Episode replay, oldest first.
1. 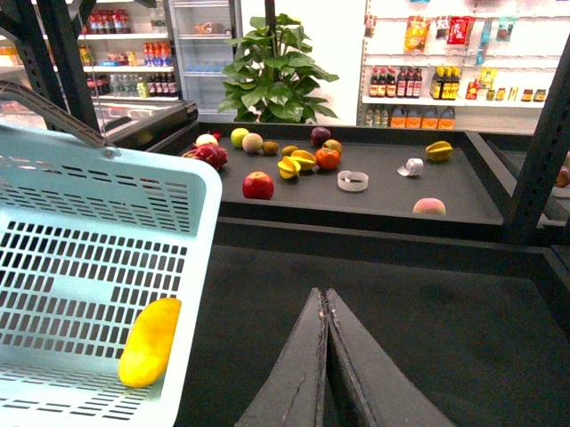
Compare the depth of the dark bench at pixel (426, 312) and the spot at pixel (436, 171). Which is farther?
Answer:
the spot at pixel (436, 171)
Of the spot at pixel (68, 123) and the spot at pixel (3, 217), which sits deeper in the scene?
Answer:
the spot at pixel (3, 217)
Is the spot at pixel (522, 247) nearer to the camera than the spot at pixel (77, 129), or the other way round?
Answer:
the spot at pixel (77, 129)
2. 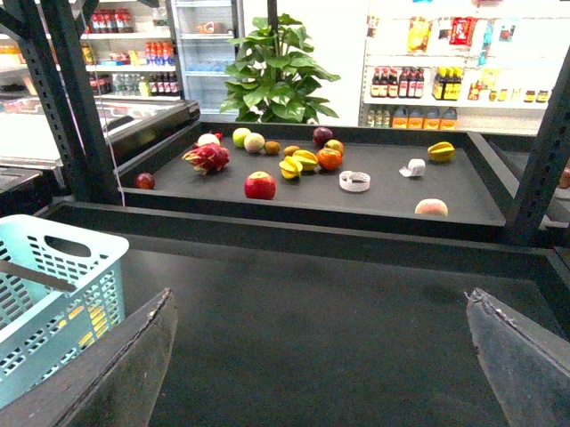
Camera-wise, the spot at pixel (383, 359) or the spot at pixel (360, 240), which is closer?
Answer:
the spot at pixel (383, 359)
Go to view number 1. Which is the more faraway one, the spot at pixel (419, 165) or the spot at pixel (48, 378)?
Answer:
the spot at pixel (419, 165)
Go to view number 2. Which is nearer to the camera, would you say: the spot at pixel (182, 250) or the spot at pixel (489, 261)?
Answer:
the spot at pixel (489, 261)
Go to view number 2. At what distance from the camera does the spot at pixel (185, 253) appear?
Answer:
33.5 inches
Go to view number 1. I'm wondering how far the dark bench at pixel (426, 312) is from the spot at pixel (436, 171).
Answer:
28.7 inches
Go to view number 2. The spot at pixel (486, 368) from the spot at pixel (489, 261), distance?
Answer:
29.6 inches
